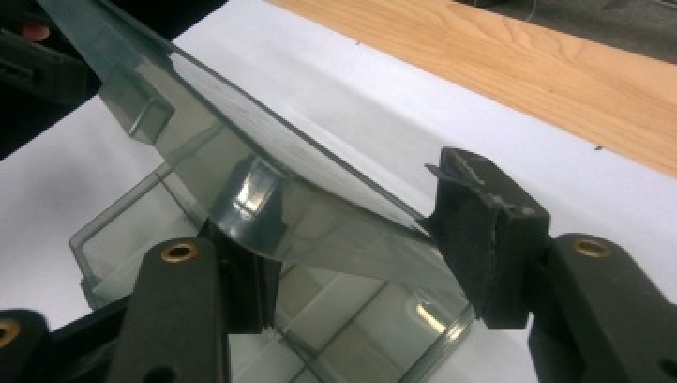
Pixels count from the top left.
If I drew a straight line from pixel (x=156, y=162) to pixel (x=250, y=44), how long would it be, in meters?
0.148 meters
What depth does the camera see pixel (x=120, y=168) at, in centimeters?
33.7 centimeters
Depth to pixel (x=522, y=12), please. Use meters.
1.375 meters
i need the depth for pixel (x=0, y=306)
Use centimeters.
28.5 centimeters
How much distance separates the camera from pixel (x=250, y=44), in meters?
0.391 meters
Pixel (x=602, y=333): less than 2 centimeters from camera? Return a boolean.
false
